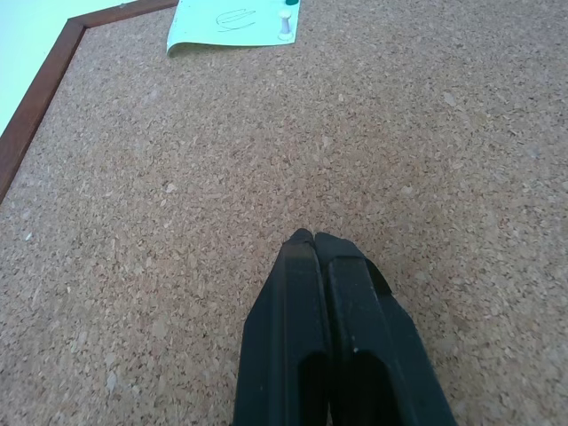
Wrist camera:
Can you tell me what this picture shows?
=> A close view of a cork board with a wooden frame, with a pale green note pinned near the top and the dark jaws of a gripper reaching in from the bottom.
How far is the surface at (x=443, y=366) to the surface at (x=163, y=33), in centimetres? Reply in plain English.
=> The distance from the surface at (x=443, y=366) to the surface at (x=163, y=33) is 22.5 cm.
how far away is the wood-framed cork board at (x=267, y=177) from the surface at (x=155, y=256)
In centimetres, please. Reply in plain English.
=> The surface at (x=155, y=256) and the wood-framed cork board at (x=267, y=177) sit about 4.8 cm from each other.
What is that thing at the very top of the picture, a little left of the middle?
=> It's a piece of paper with a scribbled oval on it, pinned to the board.
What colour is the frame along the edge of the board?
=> Reddish brown
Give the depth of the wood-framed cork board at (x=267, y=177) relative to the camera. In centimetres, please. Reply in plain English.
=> By my estimate, the wood-framed cork board at (x=267, y=177) is 12.9 cm from the camera.
